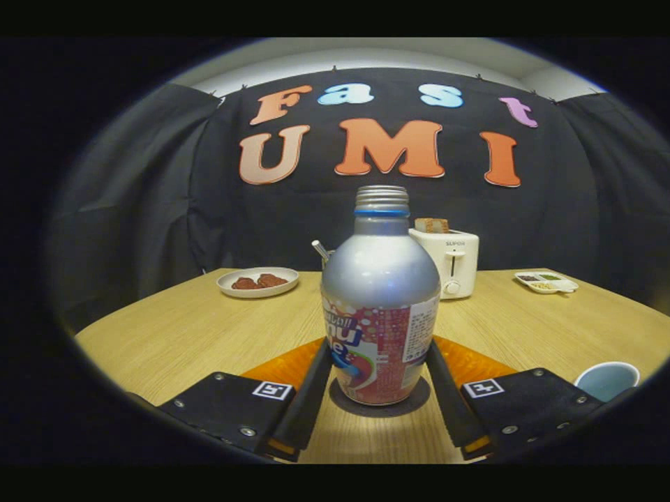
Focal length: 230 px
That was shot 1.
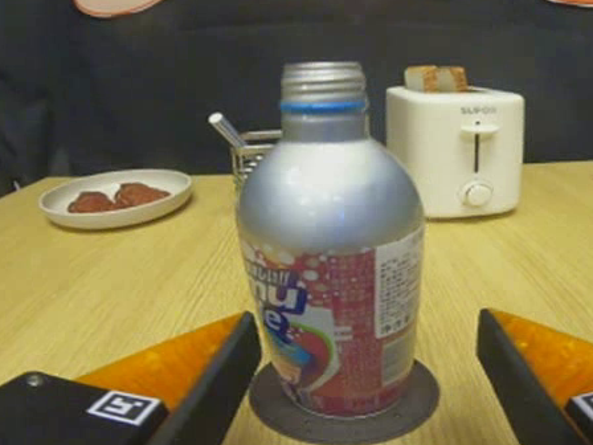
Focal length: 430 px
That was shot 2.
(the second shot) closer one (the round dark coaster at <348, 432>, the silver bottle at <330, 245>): The silver bottle.
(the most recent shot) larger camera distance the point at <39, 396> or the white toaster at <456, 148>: The white toaster at <456, 148>.
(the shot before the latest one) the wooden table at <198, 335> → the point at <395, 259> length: 35.5 cm.
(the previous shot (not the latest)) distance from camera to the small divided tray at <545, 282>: 38.4 cm.
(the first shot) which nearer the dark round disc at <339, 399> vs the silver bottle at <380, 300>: The silver bottle.
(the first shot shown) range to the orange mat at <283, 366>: 10.7 cm.
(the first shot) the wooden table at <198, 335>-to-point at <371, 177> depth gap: 43.6 cm.
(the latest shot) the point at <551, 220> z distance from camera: 41.3 cm.
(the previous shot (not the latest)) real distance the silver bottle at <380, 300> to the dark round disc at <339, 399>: 16.2 cm.
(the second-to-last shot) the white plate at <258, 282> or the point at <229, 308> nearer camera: The point at <229, 308>.
